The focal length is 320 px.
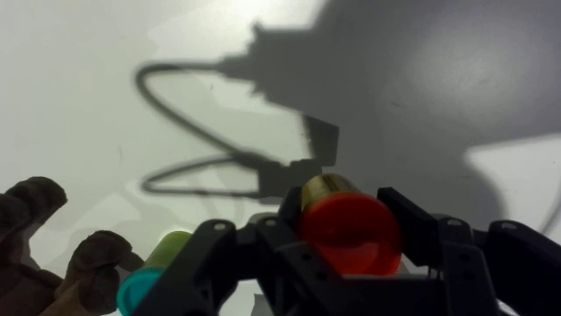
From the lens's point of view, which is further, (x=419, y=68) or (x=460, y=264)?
(x=419, y=68)

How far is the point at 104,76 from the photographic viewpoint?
0.673ft

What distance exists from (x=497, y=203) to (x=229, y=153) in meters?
0.20

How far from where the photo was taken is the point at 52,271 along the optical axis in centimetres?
26.6

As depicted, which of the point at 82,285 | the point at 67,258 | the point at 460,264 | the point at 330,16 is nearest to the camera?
the point at 460,264

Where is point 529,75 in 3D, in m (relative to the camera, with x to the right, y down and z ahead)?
(0.154, -0.052, 0.200)

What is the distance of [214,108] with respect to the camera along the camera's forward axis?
21.1 cm

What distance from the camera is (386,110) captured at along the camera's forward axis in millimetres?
210

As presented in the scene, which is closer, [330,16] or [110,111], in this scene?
[330,16]

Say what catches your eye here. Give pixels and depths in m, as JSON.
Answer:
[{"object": "red lid", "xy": [350, 237], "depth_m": 0.139}]

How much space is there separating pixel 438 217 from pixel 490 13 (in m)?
0.13

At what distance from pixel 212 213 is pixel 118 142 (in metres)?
0.08

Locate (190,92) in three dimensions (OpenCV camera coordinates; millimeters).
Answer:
(-59, -44, 207)

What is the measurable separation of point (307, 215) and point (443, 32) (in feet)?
0.46

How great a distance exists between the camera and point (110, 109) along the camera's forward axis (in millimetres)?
213

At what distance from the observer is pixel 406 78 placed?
20.2 centimetres

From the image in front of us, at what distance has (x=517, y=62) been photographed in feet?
0.65

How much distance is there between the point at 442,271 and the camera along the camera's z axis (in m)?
0.09
